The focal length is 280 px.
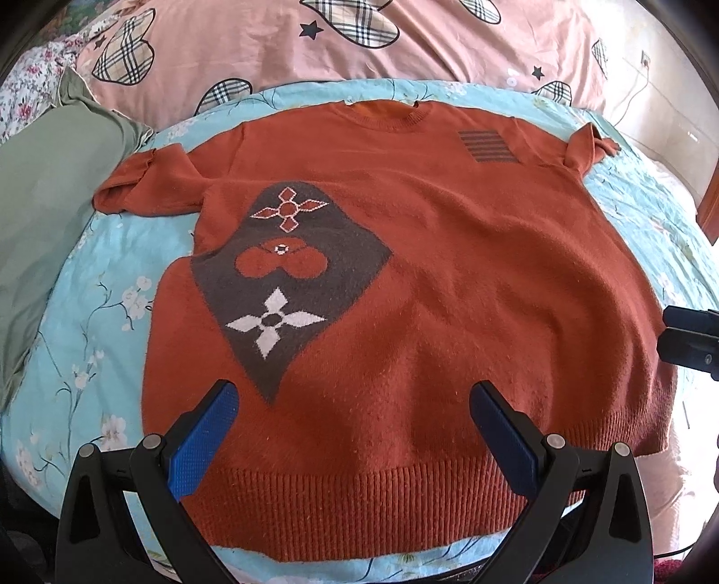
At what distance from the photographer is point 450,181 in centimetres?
30.8

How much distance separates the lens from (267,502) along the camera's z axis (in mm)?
123

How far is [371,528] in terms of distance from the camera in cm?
11.7

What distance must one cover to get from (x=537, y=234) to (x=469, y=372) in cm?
17.5

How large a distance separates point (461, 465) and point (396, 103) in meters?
0.515

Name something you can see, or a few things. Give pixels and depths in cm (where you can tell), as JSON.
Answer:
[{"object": "light blue flowered sheet", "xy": [90, 292]}, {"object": "green pillow", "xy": [45, 188]}, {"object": "orange knit sweater", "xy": [450, 278], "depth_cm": 21.9}]

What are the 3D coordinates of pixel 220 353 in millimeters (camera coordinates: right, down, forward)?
(-98, 38, 183)

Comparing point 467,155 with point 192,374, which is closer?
point 192,374

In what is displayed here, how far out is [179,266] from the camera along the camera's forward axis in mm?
224

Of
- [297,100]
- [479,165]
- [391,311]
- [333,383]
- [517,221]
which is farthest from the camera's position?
[297,100]

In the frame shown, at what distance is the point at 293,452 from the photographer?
142 mm

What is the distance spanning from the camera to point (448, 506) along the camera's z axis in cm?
12.2

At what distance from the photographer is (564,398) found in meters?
0.147

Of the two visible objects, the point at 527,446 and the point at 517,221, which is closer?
the point at 527,446

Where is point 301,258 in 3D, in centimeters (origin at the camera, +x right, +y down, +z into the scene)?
(-4.5, -3.6, 22.8)

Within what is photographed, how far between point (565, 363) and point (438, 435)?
115 millimetres

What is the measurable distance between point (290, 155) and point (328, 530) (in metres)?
0.402

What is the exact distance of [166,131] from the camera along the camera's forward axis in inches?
16.70
